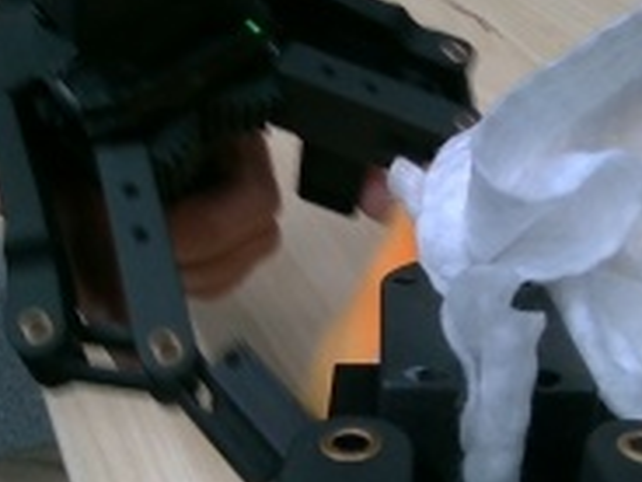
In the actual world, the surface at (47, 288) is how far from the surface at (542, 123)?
About 3.5 inches.

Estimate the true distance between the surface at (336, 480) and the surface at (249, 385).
About 2.6 inches apart.

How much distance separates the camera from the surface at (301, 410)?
The depth is 5.0 inches.

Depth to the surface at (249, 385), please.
I'd say 5.1 inches.

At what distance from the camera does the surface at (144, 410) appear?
Roughly 10.6 inches from the viewpoint.

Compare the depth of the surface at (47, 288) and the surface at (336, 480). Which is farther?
The surface at (47, 288).

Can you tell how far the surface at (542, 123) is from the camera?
I'd say 3.6 inches.

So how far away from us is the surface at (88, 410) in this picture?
Looks like 10.8 inches.

